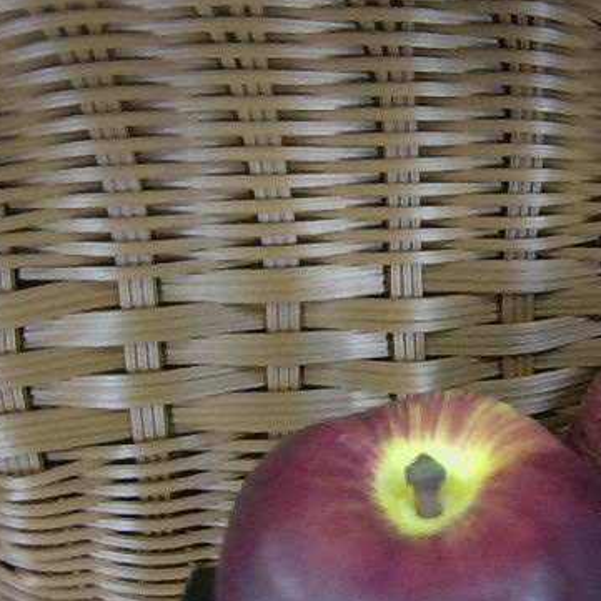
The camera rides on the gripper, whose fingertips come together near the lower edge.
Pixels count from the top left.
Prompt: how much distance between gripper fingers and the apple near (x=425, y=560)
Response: Roughly 4.0 cm.

